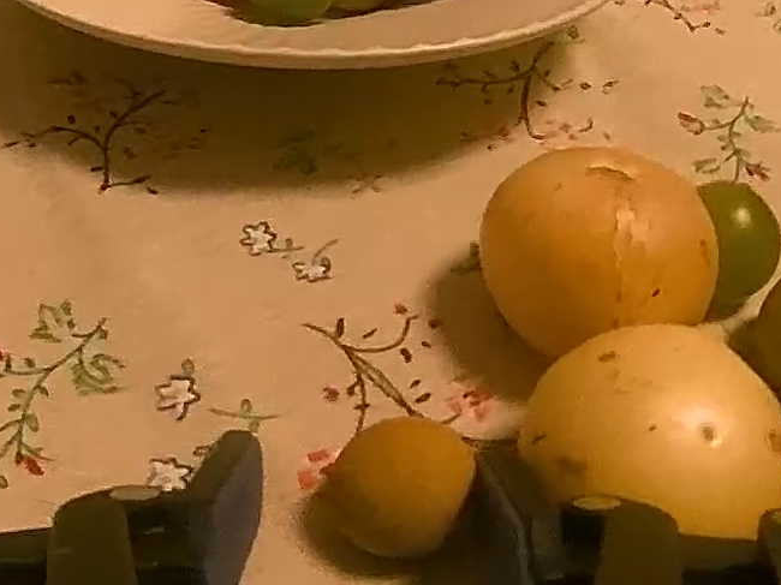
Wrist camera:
If the image were mirrored left-to-right, which side would the green tomato located at (745, 238) be on relative to the small yellow fruit located at (403, 484), right or left?
[A] left
[B] right
=> A
Where, left or right, would the green tomato located at (745, 238) be in a top-bottom flipped copy of the picture?
[A] left
[B] right
=> B
